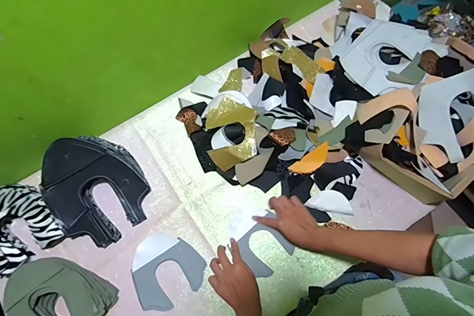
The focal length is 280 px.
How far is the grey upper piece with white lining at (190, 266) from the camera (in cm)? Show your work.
Opposite edges: (167, 234), (167, 310)
Actual size ≈ 16.7 cm
Size in the image = 310 - 234 = 76 px
Distance = focal length · actual size / size in the image = 280 · 16.7 / 76 = 61.5 cm
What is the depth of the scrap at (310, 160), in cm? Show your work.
Opposite edges: (289, 171), (328, 143)
Actual size ≈ 11.1 cm
Size in the image = √((328 - 289)² + (171 - 143)²) = 48 px
Distance = focal length · actual size / size in the image = 280 · 11.1 / 48 = 64.8 cm
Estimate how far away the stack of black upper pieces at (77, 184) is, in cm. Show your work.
Opposite edges: (97, 137), (97, 247)
Actual size ≈ 24.5 cm
Size in the image = 247 - 137 = 110 px
Distance = focal length · actual size / size in the image = 280 · 24.5 / 110 = 62.4 cm
